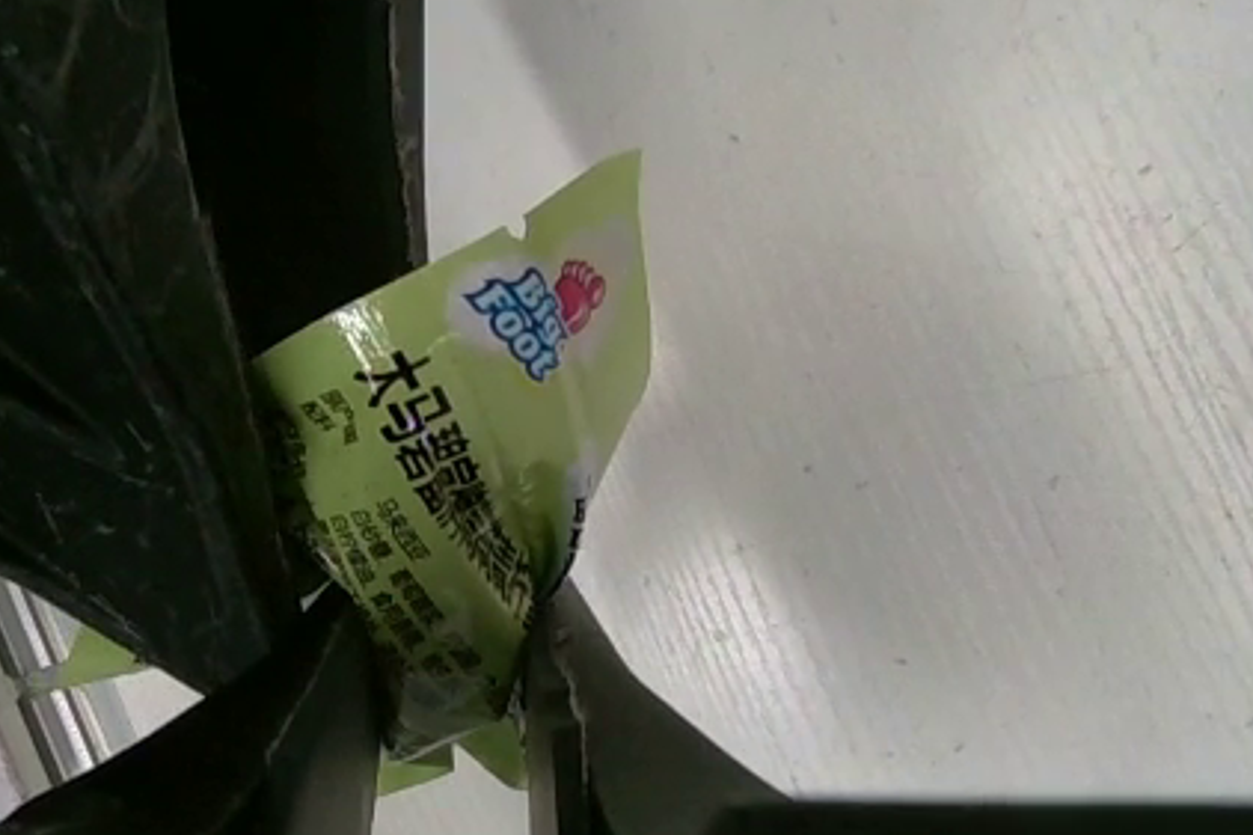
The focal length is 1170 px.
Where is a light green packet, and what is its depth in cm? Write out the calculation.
Location: (452, 414)
Opposite edges: (286, 488), (603, 464)
Size in the image = √((603 − 286)² + (488 − 464)²) = 318 px
True size ≈ 3.3 cm
Distance from the camera = focal length × true size ÷ size in the image = 1170 × 3.3 ÷ 318 = 12.1 cm
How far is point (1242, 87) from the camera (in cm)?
19.1
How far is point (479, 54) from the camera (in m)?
0.24
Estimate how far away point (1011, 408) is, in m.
0.21
